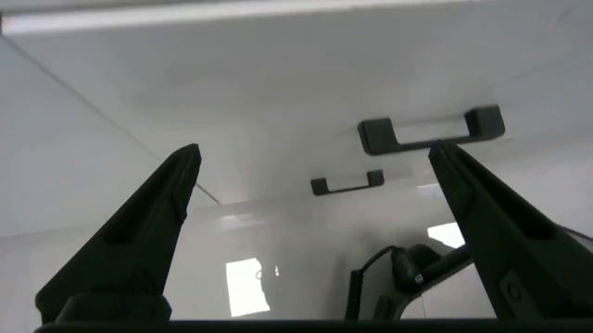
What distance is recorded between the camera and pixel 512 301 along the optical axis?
82mm

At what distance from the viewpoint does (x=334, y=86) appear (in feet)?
0.529

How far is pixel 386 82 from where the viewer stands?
0.160 m
